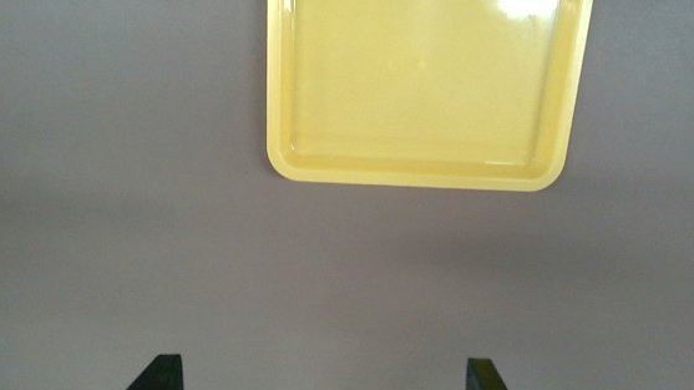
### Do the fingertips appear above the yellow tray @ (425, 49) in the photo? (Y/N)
N.

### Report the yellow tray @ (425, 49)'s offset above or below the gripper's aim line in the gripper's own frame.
It's 17.2cm up.

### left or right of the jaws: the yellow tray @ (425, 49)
Pretty sure it's right.

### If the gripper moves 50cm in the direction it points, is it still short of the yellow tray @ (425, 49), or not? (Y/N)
N

